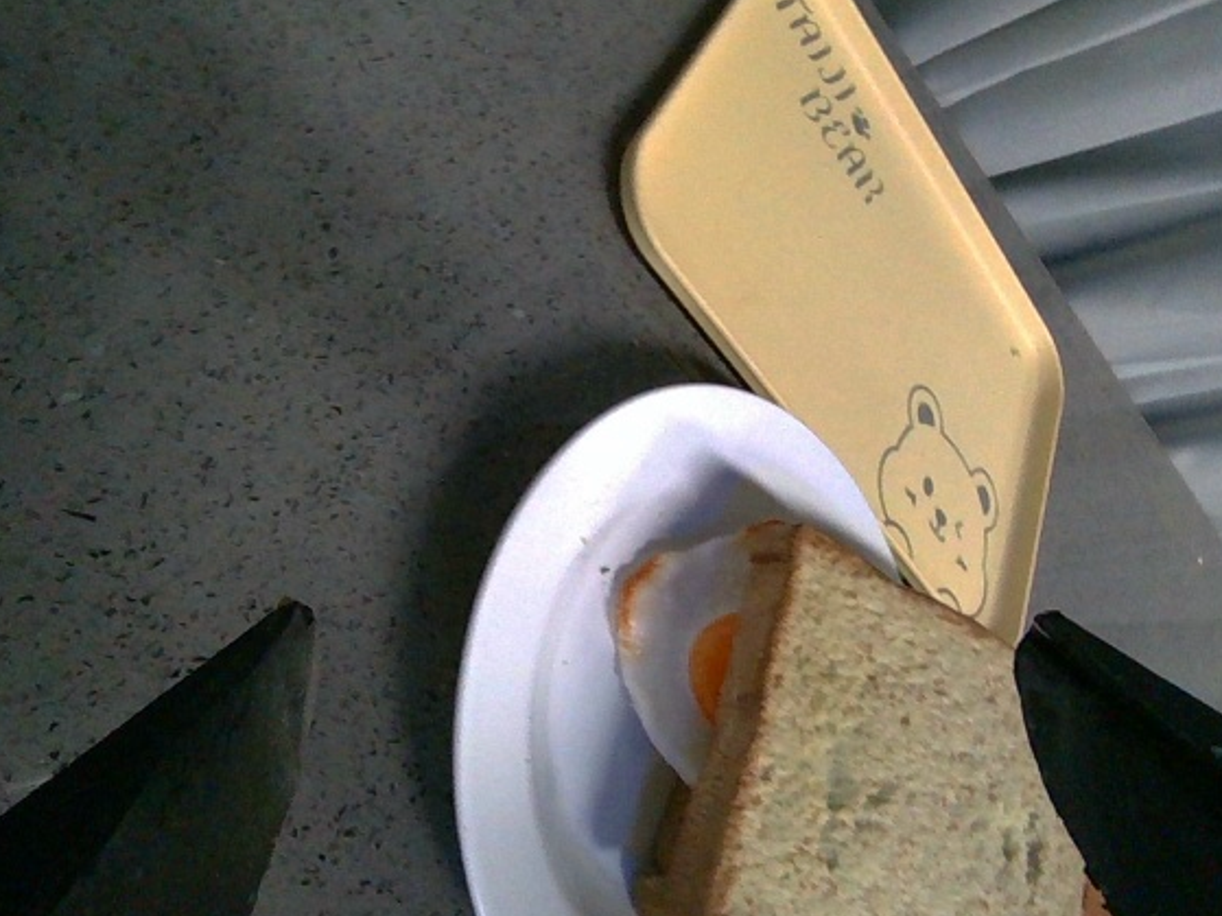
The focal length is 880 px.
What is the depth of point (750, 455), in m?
0.285
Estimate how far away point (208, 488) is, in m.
0.188
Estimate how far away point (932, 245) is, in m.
0.466
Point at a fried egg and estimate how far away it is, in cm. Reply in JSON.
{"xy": [674, 648], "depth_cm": 25.6}
